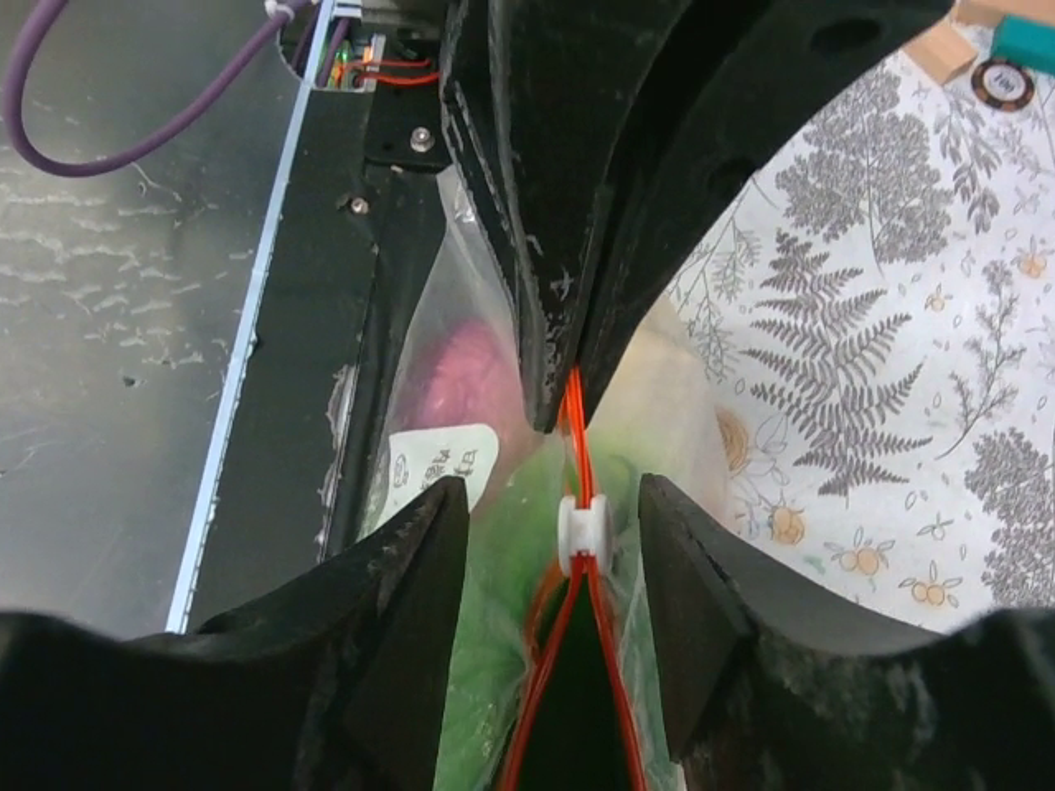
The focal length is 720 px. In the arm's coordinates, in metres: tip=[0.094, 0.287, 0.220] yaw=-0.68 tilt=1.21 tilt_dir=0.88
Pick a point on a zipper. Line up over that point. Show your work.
Zipper: pixel (584, 531)
Going straight down, the gripper lands at: (550, 506)
Offset right in the picture ≈ 0.007 m
Offset up in the picture ≈ -0.010 m
Picture right, in the arm's axes = (cos(yaw), sin(yaw)) = (cos(-0.68), sin(-0.68)) = (0.778, -0.629)
Picture up, in the arm's axes = (-sin(yaw), cos(yaw)) = (0.629, 0.778)
Move = offset right * picture right + offset up * picture up = 0.007 * (0.778, -0.629) + (-0.010) * (0.629, 0.778) = (-0.001, -0.012) m
Target = tip + move = (0.094, 0.287) + (-0.001, -0.012) = (0.093, 0.275) m
Distance to move = sqrt((-0.001)^2 + (-0.012)^2) = 0.012 m
Lined up to begin with (within 0.02 m)? 0.012 < 0.02, so yes
